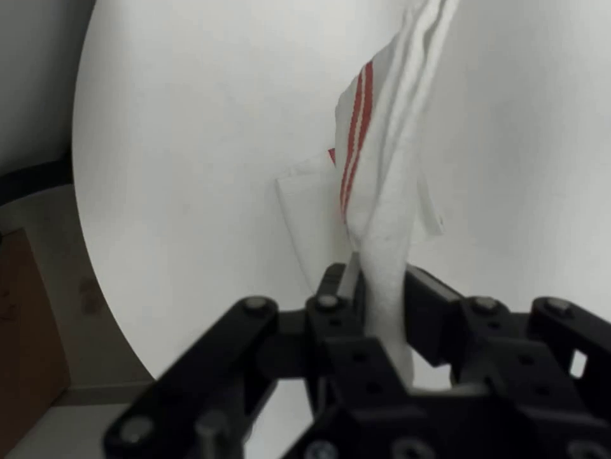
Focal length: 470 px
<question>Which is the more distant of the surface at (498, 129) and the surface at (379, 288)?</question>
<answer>surface at (498, 129)</answer>
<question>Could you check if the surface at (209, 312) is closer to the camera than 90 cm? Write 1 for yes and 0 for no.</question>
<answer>1</answer>
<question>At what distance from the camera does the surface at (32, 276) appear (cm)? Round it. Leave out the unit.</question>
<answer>139</answer>
